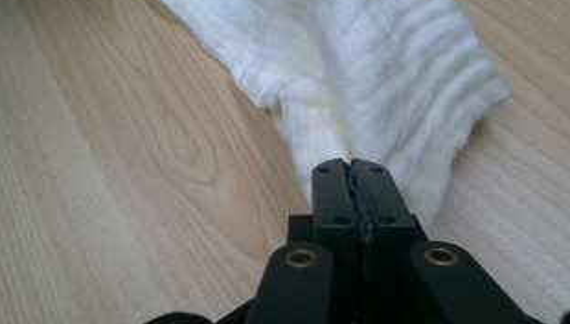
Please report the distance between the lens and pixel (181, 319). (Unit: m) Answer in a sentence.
Pixel (181, 319) is at a depth of 0.061 metres.
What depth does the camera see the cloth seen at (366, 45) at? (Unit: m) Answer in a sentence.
The cloth seen at (366, 45) sits 0.154 metres from the camera.
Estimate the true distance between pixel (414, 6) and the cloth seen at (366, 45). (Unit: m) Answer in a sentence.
The cloth seen at (366, 45) lies at a distance from pixel (414, 6) of about 0.030 metres.
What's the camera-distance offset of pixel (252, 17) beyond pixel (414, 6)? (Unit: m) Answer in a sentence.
Along the optical axis, pixel (252, 17) lies beyond pixel (414, 6) by 0.029 metres.
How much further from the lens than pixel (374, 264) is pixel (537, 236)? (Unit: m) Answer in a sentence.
The additional distance from the camera to pixel (537, 236), beyond pixel (374, 264), is 0.055 metres.
